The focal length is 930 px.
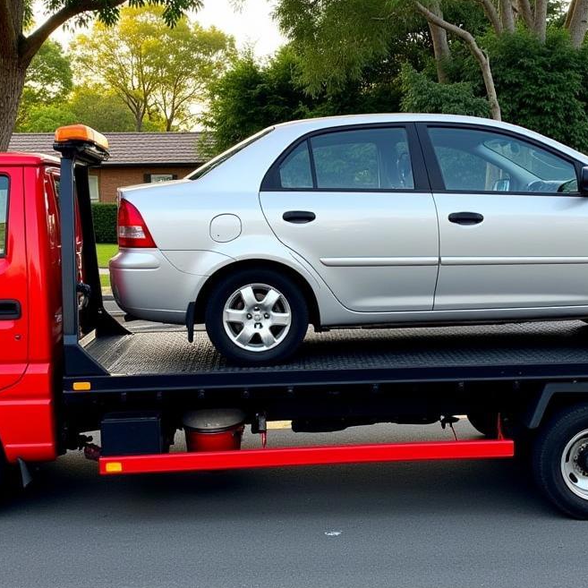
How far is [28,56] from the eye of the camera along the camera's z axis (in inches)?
528

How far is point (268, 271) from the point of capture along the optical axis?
559cm

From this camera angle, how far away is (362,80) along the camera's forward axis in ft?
86.2

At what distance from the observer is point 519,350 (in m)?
5.88

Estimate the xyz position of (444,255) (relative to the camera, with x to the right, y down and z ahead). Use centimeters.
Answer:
(91, -23, 562)

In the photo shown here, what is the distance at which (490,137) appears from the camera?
19.5 feet

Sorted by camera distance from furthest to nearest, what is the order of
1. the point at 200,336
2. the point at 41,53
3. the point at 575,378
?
the point at 41,53 → the point at 200,336 → the point at 575,378

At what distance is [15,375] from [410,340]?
2.58 m

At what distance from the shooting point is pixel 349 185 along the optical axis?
5717 millimetres

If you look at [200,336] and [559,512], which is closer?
[559,512]

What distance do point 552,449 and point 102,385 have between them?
2650 millimetres

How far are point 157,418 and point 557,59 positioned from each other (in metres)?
18.0

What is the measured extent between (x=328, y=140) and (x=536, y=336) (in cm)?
203

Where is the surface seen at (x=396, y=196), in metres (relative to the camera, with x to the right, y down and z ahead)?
(0.63, -0.60, 5.68)

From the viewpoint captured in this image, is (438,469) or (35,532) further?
(438,469)

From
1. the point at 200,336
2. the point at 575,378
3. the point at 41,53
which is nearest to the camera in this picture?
the point at 575,378

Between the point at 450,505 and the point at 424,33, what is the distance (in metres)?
22.2

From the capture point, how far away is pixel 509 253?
5658 mm

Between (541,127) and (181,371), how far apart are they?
58.3 ft

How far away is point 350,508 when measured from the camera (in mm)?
5871

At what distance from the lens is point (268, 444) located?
7.26 metres

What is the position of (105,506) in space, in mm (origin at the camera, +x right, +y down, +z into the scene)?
(-1220, 1373, 6032)

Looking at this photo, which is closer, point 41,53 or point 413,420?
point 413,420
